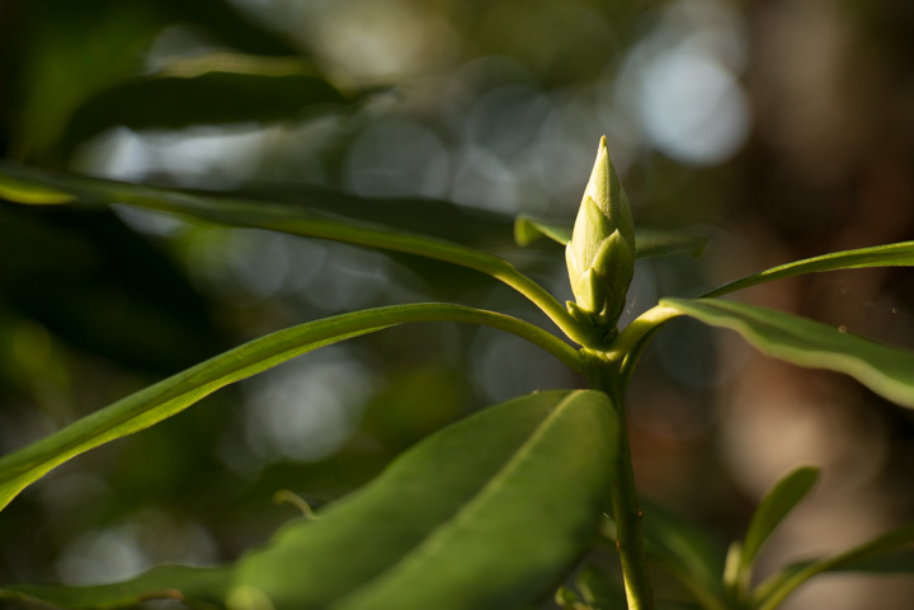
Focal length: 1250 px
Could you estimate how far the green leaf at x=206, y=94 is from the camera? I'd estimate 33.3 centimetres.
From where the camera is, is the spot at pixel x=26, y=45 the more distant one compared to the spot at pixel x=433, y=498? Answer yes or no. Yes.
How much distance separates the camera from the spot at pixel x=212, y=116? Depth: 34.3 centimetres.
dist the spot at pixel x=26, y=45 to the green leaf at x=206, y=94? Looks like 8.0 centimetres.
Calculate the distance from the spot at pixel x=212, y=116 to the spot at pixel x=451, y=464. approx 20.8 centimetres
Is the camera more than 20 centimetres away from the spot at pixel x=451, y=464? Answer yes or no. No.
